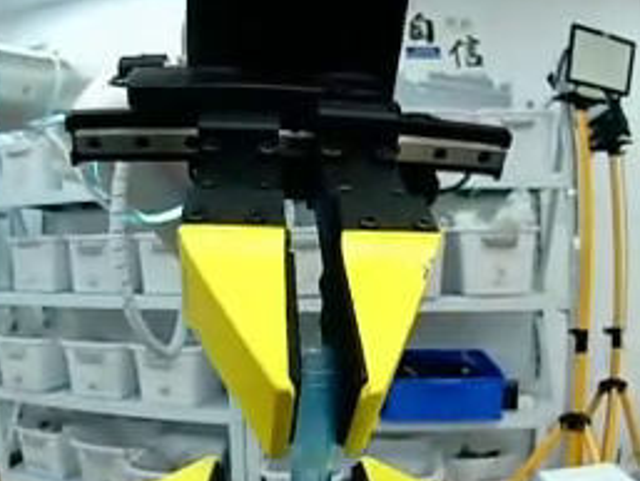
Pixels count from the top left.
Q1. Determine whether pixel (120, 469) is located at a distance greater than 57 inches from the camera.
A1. Yes

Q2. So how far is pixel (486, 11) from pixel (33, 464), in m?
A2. 3.020 metres

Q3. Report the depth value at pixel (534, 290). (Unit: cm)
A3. 206.4 centimetres

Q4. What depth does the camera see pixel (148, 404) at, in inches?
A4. 72.8 inches

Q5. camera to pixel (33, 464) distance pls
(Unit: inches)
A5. 77.2 inches

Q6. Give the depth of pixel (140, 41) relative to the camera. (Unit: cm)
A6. 250.7 centimetres

